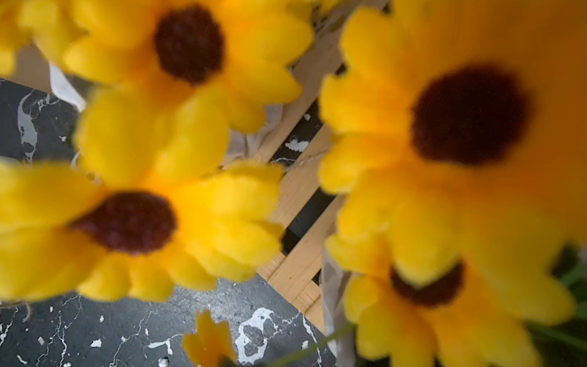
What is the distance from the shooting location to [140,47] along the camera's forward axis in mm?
50

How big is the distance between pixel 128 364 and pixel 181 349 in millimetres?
47

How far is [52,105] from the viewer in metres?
0.210

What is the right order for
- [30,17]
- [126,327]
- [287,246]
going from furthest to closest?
[126,327] > [287,246] > [30,17]

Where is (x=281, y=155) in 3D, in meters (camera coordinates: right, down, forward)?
(-0.009, -0.015, 0.191)

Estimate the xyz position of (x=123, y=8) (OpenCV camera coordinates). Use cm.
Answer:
(-2.5, -2.3, 4.5)

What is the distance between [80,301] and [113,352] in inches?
1.76

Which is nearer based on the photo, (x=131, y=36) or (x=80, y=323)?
(x=131, y=36)

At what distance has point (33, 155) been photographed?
21.2cm

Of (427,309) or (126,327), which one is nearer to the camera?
(427,309)

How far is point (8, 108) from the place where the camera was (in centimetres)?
21.2

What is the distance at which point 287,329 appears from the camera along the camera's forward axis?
20.6 cm

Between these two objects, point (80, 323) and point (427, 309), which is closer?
point (427, 309)

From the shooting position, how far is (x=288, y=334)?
0.674 ft

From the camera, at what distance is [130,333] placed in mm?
211

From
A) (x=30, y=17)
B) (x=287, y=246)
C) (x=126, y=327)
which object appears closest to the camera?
(x=30, y=17)

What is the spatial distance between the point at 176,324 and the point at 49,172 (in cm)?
20.8

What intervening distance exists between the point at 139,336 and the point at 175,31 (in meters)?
0.227

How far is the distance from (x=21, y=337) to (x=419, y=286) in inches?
12.12

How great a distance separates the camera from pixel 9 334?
217mm

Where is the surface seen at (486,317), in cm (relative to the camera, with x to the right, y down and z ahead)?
(3.1, 2.1, 5.3)

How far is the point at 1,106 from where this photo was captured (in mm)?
212
